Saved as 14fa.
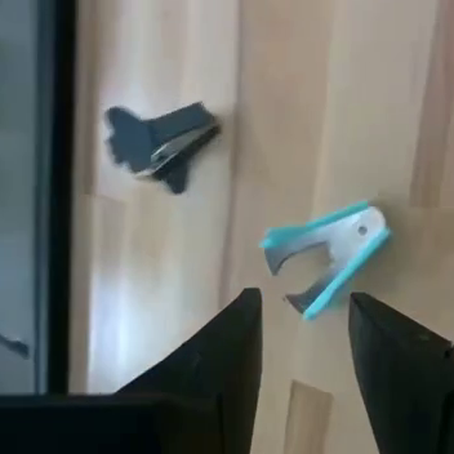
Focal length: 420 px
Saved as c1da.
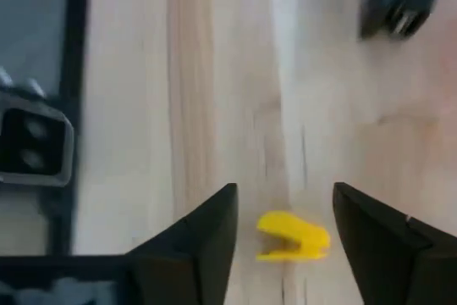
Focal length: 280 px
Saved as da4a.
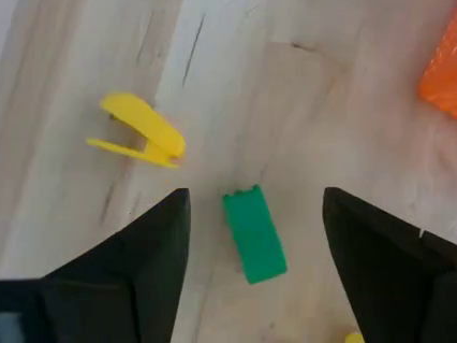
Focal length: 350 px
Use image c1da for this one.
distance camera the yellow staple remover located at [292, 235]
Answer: 14.4 centimeters.
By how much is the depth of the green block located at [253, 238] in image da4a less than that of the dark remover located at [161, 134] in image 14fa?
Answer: 6.2 centimeters.
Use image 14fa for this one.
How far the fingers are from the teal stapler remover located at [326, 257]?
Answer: 9.3 centimeters.
